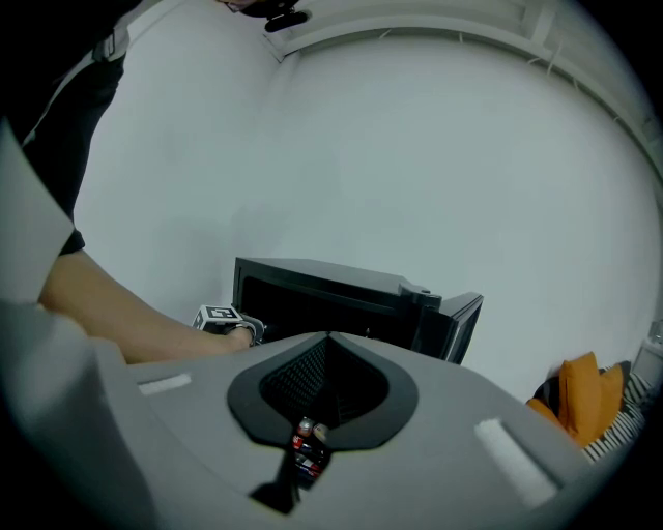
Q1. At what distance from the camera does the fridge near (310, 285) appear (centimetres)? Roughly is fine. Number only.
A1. 27

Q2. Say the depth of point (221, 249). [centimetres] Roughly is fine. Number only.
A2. 84

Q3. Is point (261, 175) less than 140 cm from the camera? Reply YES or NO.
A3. YES.

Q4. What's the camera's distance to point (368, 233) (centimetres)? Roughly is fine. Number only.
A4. 63

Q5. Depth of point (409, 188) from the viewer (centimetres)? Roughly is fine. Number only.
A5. 56

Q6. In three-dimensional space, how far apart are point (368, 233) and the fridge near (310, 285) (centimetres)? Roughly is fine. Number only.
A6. 44

